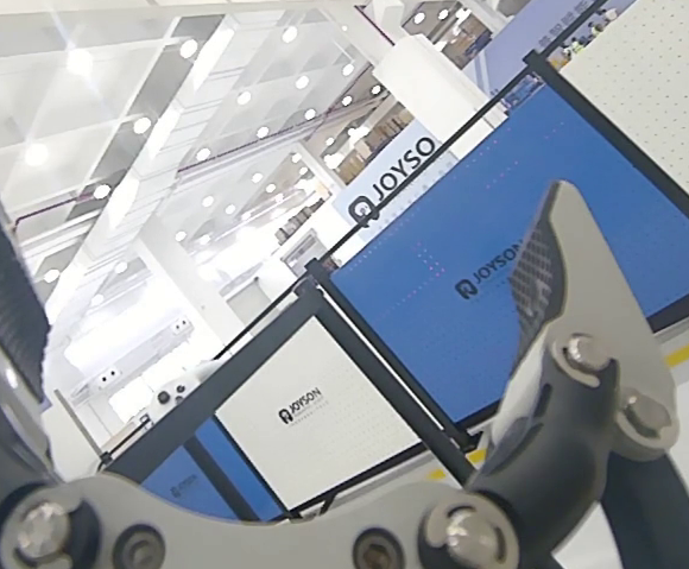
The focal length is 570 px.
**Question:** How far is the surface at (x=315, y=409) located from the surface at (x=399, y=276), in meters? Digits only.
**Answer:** 0.98

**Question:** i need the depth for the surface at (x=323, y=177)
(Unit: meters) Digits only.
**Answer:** 12.73

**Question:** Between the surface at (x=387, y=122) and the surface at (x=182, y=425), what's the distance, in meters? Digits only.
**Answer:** 12.78

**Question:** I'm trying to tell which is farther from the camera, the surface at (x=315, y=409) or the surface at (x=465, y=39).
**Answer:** surface at (x=465, y=39)

